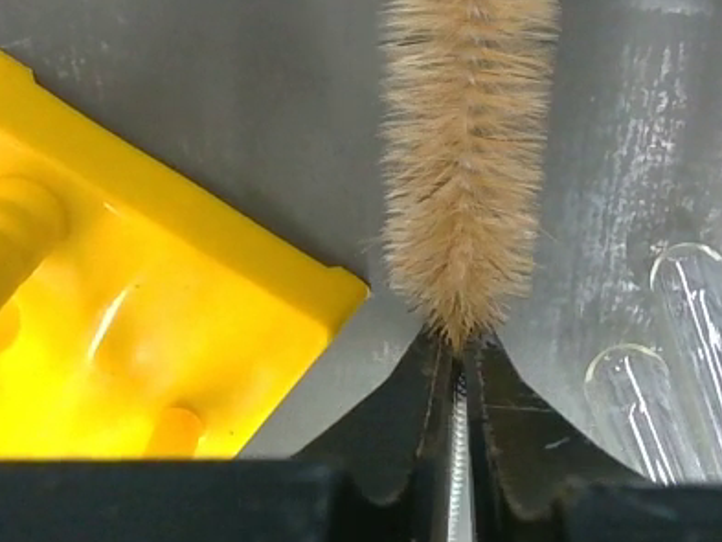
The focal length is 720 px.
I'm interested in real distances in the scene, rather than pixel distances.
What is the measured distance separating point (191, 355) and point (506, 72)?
7.7cm

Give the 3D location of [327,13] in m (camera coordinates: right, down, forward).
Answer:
(-0.005, -0.044, 0.122)

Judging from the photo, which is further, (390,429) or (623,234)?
(623,234)

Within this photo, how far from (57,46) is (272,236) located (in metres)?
0.05

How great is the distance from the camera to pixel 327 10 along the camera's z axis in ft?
0.40

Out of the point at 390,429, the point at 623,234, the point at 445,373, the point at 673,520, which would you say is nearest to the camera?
the point at 673,520

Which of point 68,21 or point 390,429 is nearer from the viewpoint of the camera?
point 390,429

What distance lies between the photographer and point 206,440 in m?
0.15

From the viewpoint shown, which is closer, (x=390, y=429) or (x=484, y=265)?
(x=390, y=429)

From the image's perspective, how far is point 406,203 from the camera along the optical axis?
0.12 meters

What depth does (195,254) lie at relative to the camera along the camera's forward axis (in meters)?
0.13

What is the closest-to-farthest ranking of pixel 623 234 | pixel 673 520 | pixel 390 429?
pixel 673 520, pixel 390 429, pixel 623 234

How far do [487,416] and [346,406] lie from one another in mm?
70

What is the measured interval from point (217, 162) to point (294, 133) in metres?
0.01

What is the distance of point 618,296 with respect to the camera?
143mm

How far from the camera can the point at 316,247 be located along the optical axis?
5.57 inches

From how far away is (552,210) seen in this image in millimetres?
135

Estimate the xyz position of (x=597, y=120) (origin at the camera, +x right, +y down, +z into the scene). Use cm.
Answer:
(4.4, -2.8, 12.7)

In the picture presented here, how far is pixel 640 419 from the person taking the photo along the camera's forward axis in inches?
6.19

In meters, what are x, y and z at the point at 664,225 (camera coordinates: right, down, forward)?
(0.060, -0.009, 0.136)

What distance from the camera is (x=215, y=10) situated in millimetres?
122

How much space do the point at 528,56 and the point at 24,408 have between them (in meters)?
0.11

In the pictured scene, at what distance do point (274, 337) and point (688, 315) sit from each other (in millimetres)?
85
